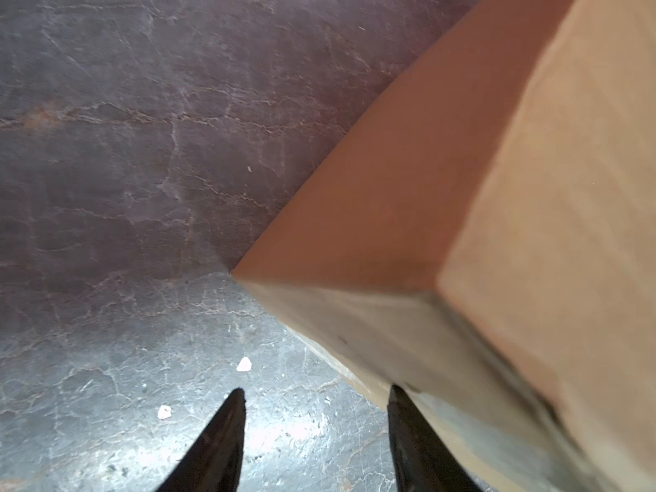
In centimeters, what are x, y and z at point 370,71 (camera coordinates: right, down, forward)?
(3.6, -14.2, 24.2)

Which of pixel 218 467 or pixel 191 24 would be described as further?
pixel 191 24

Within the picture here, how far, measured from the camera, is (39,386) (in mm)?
132

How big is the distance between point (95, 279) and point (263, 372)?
0.110m

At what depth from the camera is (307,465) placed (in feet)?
0.633

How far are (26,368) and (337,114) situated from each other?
23.9cm

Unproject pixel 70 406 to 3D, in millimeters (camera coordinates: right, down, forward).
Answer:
(-132, 77, 137)

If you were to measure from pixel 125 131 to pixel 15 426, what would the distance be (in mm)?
150

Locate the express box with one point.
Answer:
(565, 212)

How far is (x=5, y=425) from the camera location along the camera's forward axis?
0.126 meters

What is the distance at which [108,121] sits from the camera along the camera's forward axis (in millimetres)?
152

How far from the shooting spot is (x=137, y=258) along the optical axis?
0.508 ft

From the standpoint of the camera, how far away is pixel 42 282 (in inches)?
5.32

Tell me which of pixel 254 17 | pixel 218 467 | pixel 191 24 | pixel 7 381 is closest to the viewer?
pixel 218 467

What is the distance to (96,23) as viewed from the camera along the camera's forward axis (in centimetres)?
15.3

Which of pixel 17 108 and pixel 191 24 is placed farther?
pixel 191 24

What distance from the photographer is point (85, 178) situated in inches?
5.75

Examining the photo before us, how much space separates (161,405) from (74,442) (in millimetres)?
40
